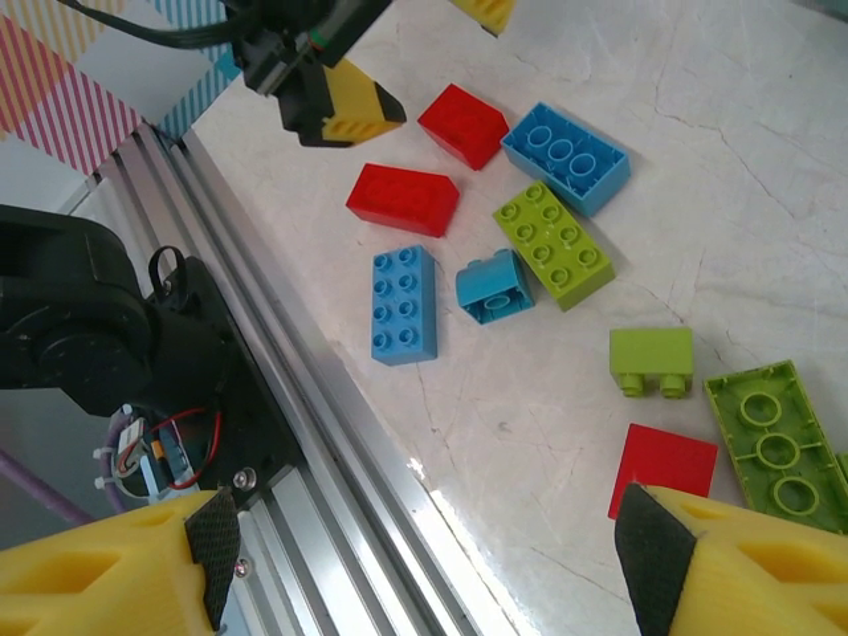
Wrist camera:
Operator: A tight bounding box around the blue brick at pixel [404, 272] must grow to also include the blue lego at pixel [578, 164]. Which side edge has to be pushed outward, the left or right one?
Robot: right
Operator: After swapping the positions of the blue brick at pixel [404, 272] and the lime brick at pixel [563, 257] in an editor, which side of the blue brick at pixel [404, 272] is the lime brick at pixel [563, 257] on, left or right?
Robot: left
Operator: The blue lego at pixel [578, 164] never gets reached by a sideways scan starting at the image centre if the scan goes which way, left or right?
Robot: left
